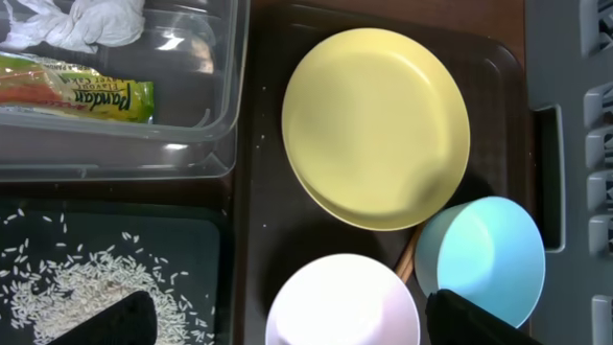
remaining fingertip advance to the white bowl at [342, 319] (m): 0.149
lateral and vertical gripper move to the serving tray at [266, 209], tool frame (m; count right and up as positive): [-0.020, -0.075]
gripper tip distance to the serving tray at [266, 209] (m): 0.204
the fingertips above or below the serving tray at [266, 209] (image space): below
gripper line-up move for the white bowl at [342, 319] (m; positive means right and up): [+0.047, -0.164]
